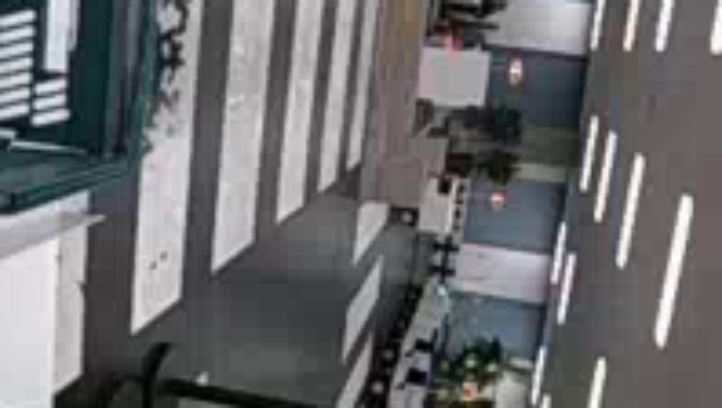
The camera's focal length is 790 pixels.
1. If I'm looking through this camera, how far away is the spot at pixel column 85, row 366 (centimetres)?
approximately 244.0 centimetres
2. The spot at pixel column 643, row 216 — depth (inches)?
approximately 317.5 inches
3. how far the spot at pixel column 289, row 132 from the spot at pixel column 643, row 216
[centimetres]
approximately 499.6 centimetres
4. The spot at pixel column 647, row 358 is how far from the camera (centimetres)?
approximately 693.9 centimetres
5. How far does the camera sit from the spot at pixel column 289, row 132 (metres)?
approximately 4.323 metres
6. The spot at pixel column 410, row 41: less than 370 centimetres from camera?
no
